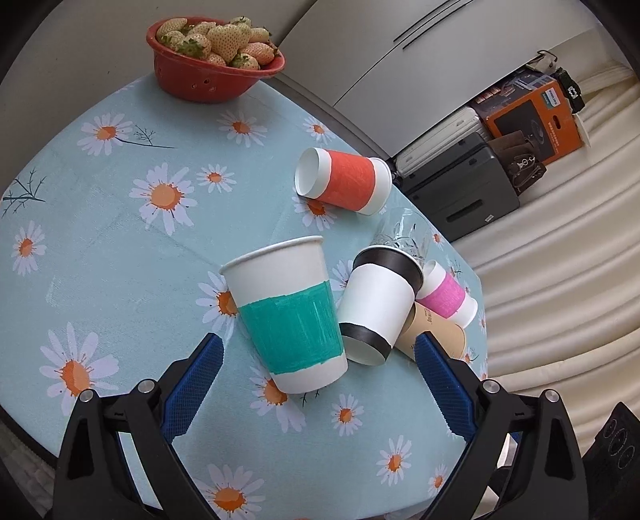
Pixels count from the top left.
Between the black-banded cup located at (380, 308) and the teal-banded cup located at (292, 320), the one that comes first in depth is the teal-banded cup.
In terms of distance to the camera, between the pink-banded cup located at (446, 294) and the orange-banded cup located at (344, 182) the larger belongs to the pink-banded cup.
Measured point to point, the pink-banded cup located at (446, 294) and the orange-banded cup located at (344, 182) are 188 mm apart.
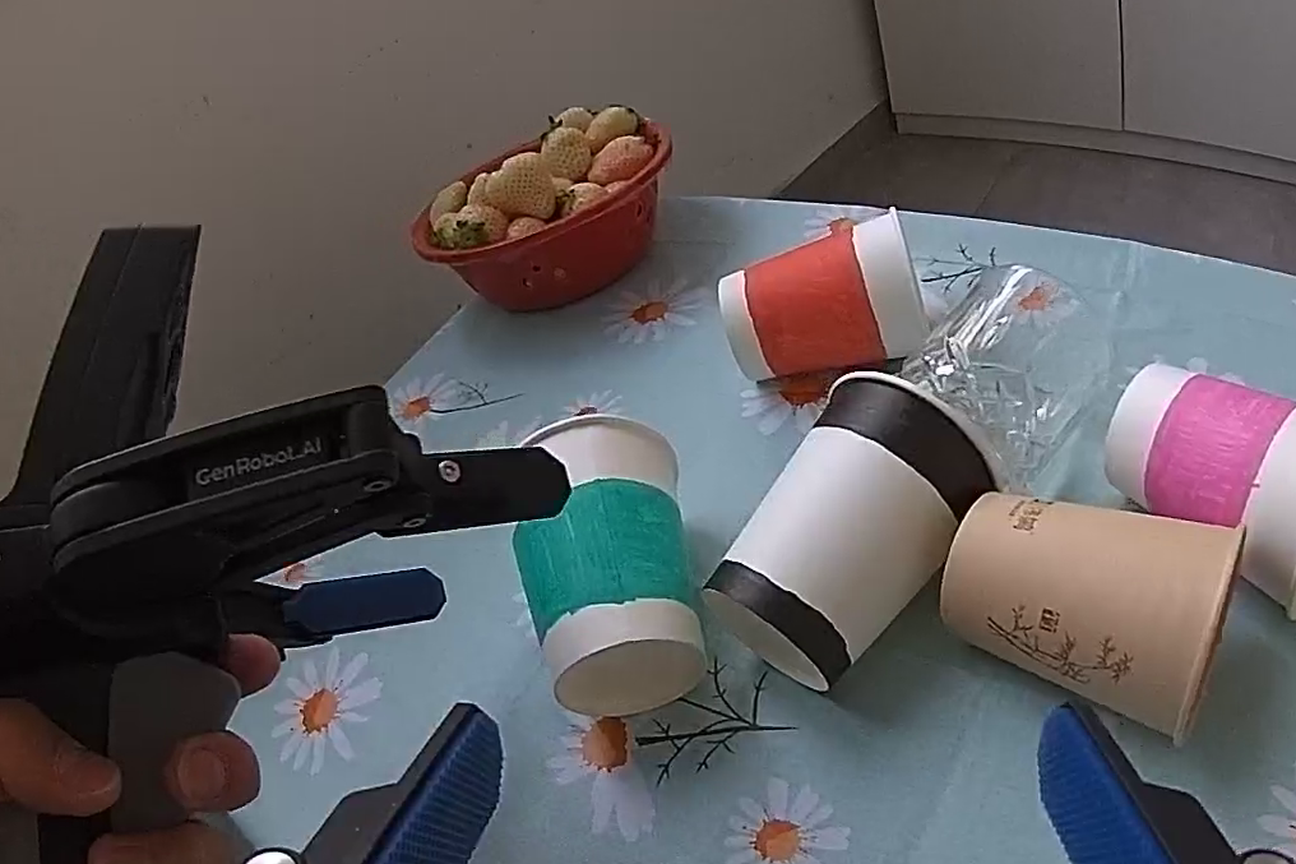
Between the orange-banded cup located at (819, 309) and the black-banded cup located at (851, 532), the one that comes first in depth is the black-banded cup.
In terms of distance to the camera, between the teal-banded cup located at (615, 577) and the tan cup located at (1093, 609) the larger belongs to the teal-banded cup.
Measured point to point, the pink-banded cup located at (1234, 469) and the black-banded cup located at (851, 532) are 131 mm apart.
